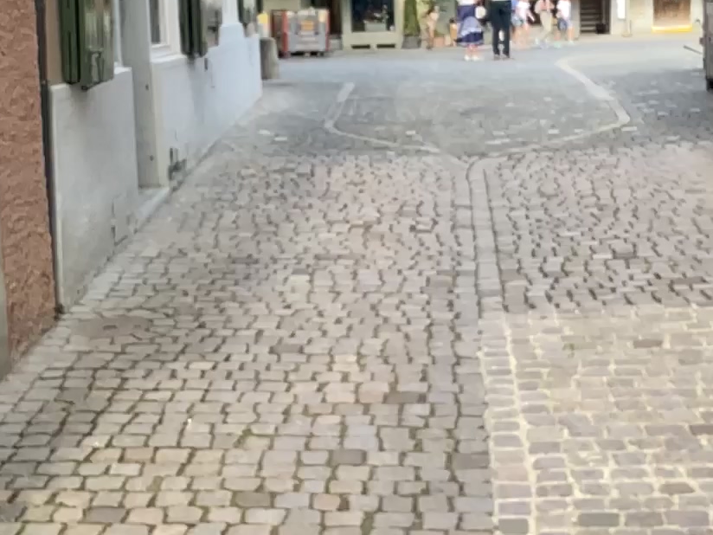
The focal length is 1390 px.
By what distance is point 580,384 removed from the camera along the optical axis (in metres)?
4.30

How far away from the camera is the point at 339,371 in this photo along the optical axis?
454cm

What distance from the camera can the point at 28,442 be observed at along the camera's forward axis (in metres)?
3.93

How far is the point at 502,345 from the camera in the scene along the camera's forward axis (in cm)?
475

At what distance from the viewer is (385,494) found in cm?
355

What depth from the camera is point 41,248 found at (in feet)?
16.3

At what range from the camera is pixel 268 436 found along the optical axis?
3.97 meters
